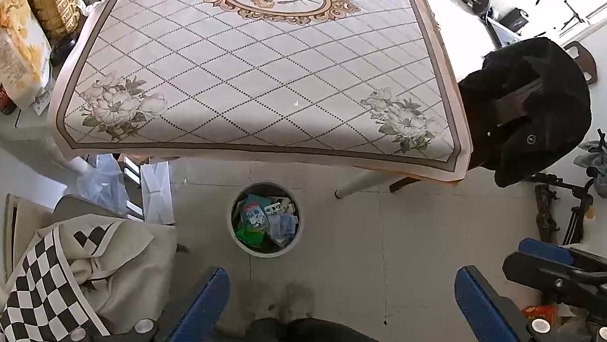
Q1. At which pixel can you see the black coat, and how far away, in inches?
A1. (531, 108), 35.2 in

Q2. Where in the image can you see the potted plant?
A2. no potted plant visible

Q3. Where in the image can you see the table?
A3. (267, 63)

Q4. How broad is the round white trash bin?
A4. 9.0 in

